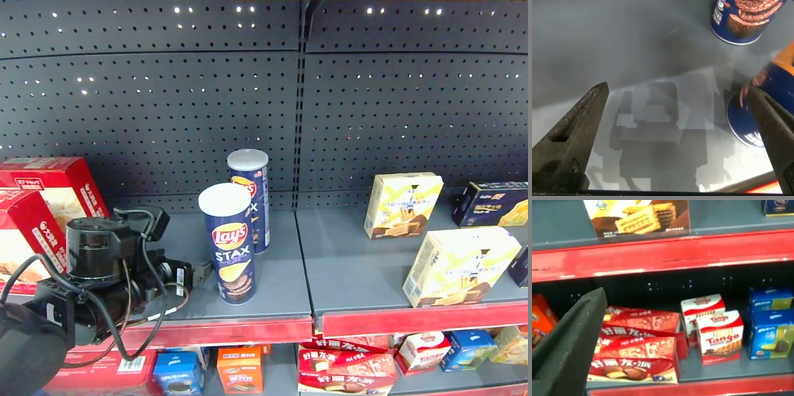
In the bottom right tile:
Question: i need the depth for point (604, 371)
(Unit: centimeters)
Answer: 61.4 cm.

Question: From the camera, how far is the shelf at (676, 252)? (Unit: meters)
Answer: 0.336 m.

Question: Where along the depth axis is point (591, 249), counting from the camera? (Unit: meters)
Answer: 0.345 m.

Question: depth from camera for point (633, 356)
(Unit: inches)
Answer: 22.3 in.

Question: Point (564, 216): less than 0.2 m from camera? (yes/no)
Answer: No.

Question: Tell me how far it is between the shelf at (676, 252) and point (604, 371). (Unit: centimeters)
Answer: 38.2 cm.

